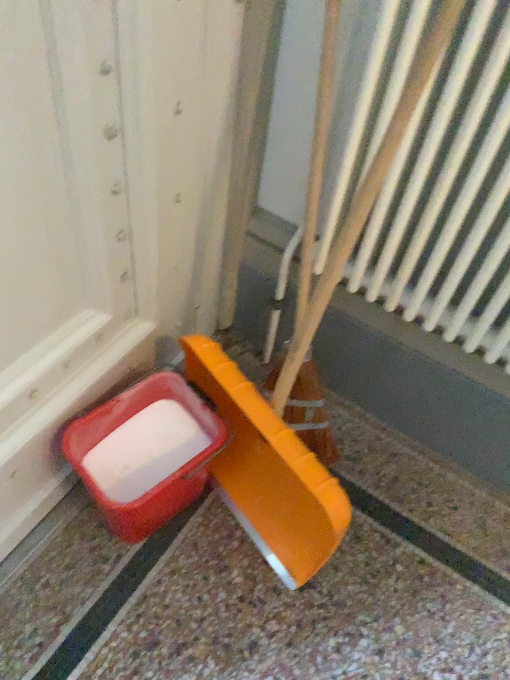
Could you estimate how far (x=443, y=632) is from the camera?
122 centimetres

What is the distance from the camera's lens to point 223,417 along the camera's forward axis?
1327 millimetres

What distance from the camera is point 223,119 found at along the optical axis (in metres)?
1.16

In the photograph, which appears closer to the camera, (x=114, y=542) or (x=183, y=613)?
(x=183, y=613)

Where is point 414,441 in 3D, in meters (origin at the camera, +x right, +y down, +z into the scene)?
(0.44, 0.29, 1.53)

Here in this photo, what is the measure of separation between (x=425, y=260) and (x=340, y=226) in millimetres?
205

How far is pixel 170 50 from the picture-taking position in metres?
0.92

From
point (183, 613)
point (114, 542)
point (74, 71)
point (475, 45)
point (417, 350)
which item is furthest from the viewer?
point (417, 350)

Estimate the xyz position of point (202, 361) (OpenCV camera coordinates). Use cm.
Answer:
(-12, 7, 130)

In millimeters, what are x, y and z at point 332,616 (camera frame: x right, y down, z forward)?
(169, 612, 1215)

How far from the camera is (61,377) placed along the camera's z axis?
1119mm

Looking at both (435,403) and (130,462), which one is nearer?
(130,462)

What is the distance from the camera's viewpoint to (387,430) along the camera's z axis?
1.55 meters

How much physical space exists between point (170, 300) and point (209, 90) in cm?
48

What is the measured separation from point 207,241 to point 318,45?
508 mm

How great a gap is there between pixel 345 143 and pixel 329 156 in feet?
0.17

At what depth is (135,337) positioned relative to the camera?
126 centimetres

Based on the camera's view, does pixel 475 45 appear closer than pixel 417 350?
Yes

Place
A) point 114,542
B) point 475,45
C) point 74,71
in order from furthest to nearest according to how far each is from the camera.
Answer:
1. point 114,542
2. point 475,45
3. point 74,71

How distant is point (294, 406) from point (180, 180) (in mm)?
593

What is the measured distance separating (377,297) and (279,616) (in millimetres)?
739

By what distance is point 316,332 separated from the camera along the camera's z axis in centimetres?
152

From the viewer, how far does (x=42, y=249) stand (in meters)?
0.91
